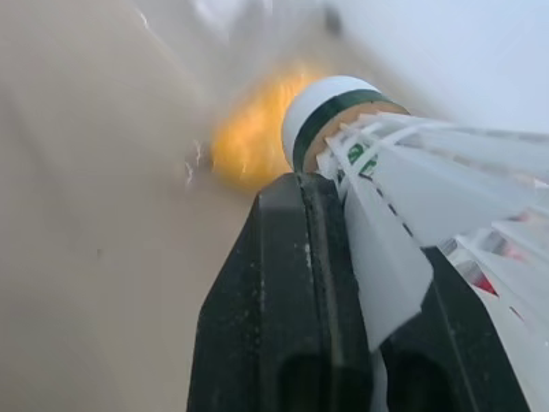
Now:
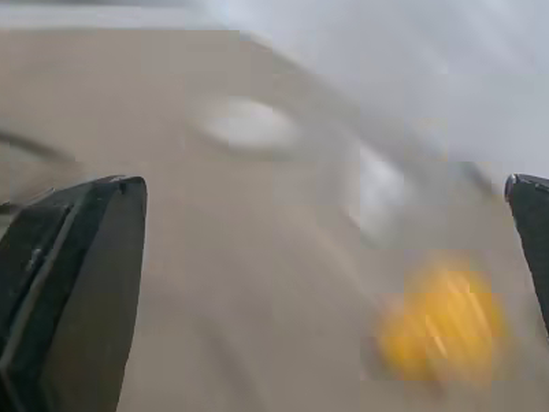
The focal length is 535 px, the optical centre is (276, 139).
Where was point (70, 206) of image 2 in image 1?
on the gripper
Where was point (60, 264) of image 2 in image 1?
on the gripper
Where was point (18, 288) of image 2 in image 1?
on the gripper
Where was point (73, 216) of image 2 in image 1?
on the gripper
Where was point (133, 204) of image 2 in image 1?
on the gripper
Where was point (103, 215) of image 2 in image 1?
on the gripper
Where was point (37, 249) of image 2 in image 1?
on the gripper
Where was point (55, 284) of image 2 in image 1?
on the gripper
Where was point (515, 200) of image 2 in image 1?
on the gripper
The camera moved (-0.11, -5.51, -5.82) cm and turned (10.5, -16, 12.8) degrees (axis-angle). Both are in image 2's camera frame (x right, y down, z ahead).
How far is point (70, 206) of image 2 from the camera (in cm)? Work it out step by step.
In image 1: it moves with the camera, so can't triangulate
Depth ≈ 7.5 cm
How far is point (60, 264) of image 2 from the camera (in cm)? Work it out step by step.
In image 1: it moves with the camera, so can't triangulate
Depth ≈ 6.5 cm
